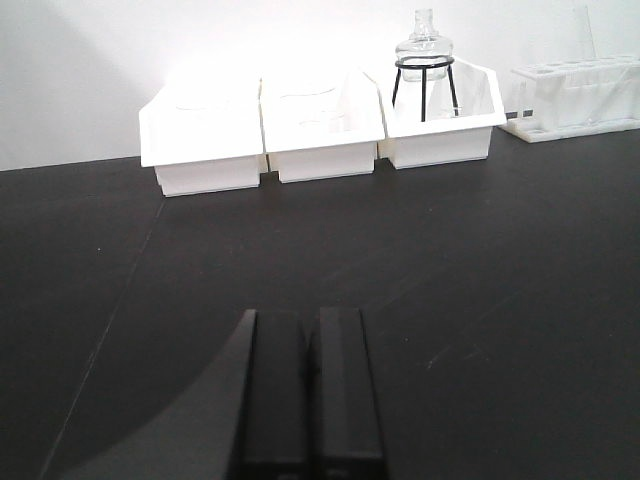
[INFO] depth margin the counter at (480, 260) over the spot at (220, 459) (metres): 0.38
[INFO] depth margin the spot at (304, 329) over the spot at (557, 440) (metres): 0.10
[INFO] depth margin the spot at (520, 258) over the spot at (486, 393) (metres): 0.13
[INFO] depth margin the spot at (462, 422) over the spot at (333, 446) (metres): 0.21
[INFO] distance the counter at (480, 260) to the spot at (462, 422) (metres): 0.19
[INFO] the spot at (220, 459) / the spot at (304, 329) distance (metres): 0.32
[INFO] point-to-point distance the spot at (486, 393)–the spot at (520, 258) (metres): 0.17
